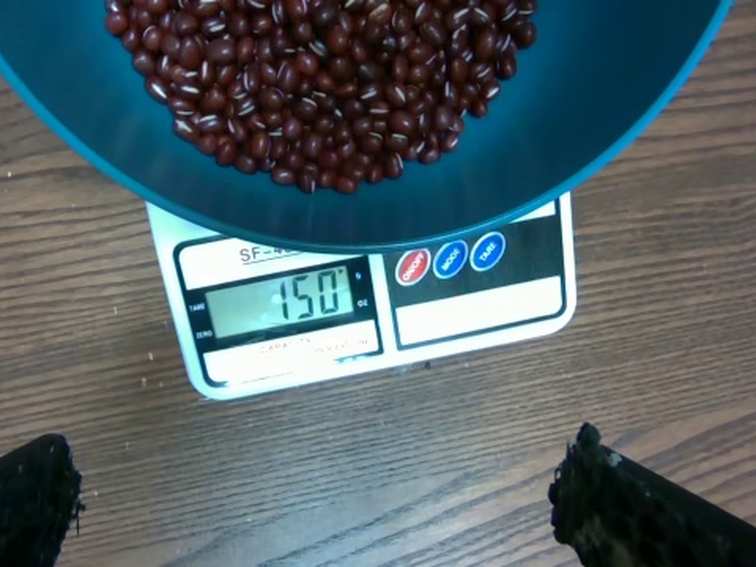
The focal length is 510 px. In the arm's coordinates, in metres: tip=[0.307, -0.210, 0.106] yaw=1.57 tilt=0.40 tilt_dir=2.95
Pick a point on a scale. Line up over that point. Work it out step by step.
Scale: at (292, 317)
Going straight down, the gripper lands at: (304, 356)
Offset right in the image ≈ -0.005 m
Offset up in the image ≈ 0.015 m
Image right, in the arm's axes = (cos(yaw), sin(yaw)) = (cos(1.57), sin(1.57)) = (0.001, 1.000)
Image up, in the arm's axes = (-sin(yaw), cos(yaw)) = (-1.000, 0.001)
Move = offset right × image right + offset up × image up = -0.005 × (0.001, 1.000) + 0.015 × (-1.000, 0.001) = (-0.015, -0.005) m
New position = tip + move = (0.307, -0.210) + (-0.015, -0.005) = (0.292, -0.215) m
Length of the move = √((-0.015)² + (-0.005)²) = 0.016 m
Lined up before the move (within 0.02 m)? 0.016 < 0.02, so yes
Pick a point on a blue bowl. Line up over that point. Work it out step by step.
Blue bowl: at (607, 63)
Going straight down, the gripper lands at: (304, 356)
Offset right in the image ≈ 0.072 m
Offset up in the image ≈ 0.087 m
Image right, in the arm's axes = (cos(yaw), sin(yaw)) = (cos(1.57), sin(1.57)) = (0.001, 1.000)
Image up, in the arm's axes = (-sin(yaw), cos(yaw)) = (-1.000, 0.001)
Move = offset right × image right + offset up × image up = 0.072 × (0.001, 1.000) + 0.087 × (-1.000, 0.001) = (-0.087, 0.072) m
New position = tip + move = (0.307, -0.210) + (-0.087, 0.072) = (0.220, -0.138) m
Length of the move = √((-0.087)² + 0.072²) = 0.113 m
Lined up before the move (within 0.02 m)? 0.113 ≥ 0.02, so no
